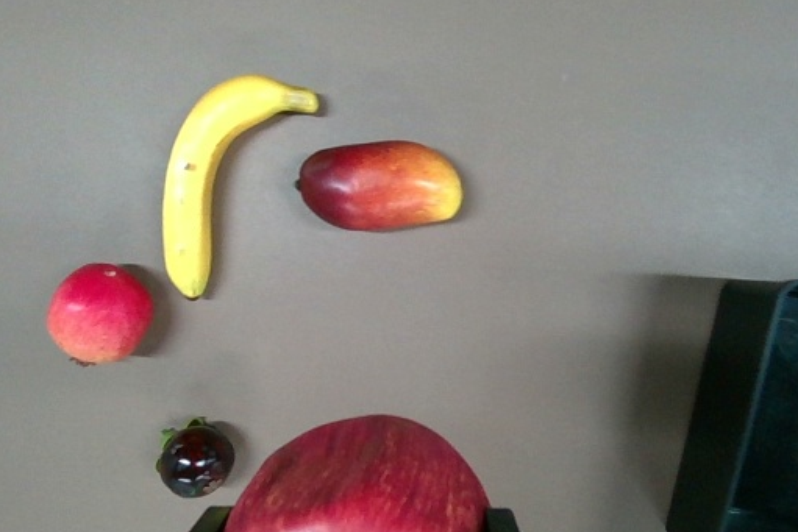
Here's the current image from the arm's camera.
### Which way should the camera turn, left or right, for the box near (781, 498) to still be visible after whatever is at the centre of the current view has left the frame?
Right.

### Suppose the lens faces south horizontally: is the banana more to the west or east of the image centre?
East.

